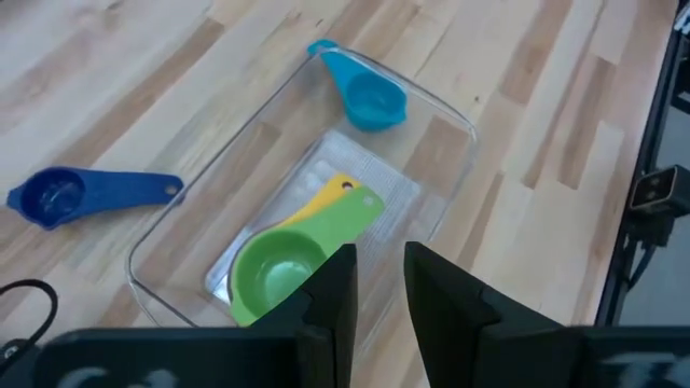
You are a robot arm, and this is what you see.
The remaining forward travel before the fingers are even with the green cup is 17 centimetres.
The planar move that aligns the end effector with the green cup is 6 centimetres left and 10 centimetres down.
